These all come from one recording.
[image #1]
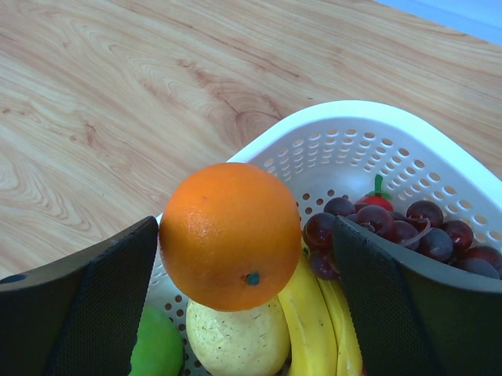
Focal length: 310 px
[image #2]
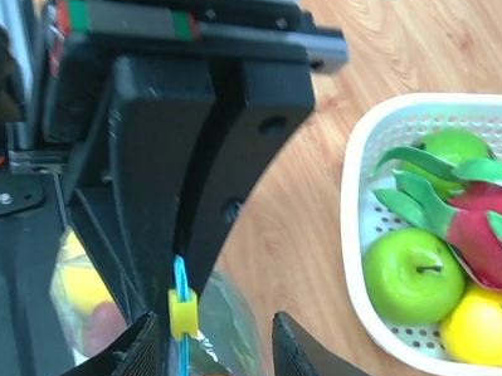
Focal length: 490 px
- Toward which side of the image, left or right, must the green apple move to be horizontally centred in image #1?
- right
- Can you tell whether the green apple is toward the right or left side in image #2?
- right
